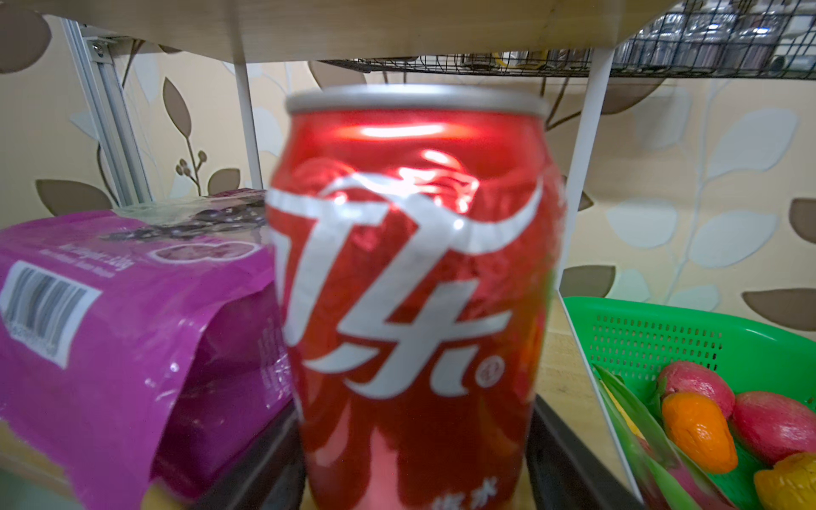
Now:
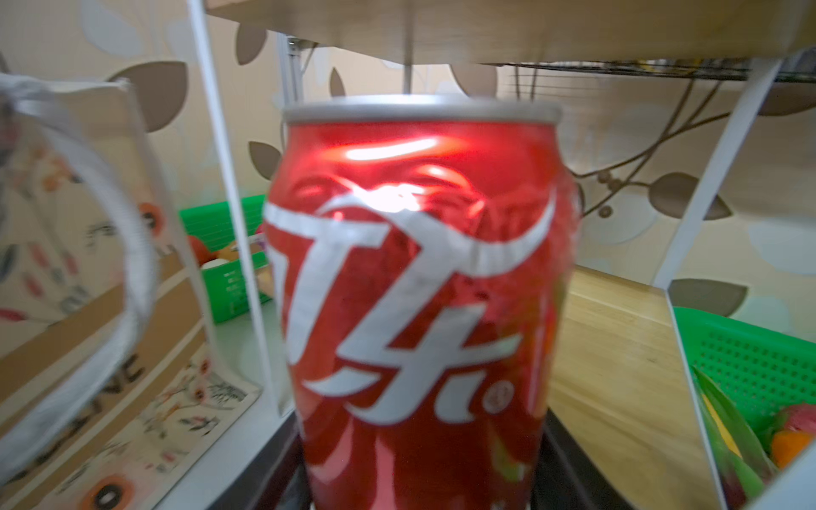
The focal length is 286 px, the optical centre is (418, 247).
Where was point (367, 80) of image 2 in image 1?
[210, 89]
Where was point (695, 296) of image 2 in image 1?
[578, 282]
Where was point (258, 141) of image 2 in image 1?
[56, 179]
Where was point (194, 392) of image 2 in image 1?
out of view
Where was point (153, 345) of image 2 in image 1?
out of view
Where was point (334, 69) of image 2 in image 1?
[167, 79]
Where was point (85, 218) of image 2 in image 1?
out of view
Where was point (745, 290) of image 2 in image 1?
[613, 269]
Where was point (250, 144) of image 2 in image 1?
[39, 183]
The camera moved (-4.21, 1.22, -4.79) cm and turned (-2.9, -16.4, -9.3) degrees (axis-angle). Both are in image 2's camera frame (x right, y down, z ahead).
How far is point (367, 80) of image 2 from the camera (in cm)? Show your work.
In image 1: (210, 89)
Lens distortion: small, but non-square pixels can throw off triangulation
Depth by eye ≈ 55.2 cm
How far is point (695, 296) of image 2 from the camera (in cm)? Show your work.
In image 1: (578, 282)
Lens distortion: small
Without the rotation = (578, 282) rotated by (2.9, 16.4, 9.3) degrees = (698, 313)
Disparity in y = 313 − 296 = 17 px
Pixels from centre = 313 − 247 = 66 px
Depth = (focal length × move down − pixels from centre × move ahead) ÷ disparity = (286 × 1.22 − 66 × (-4.79)) ÷ 17 = (348.92 − (-316.14)) ÷ 17 = 665.06 ÷ 17 = 39.1 cm
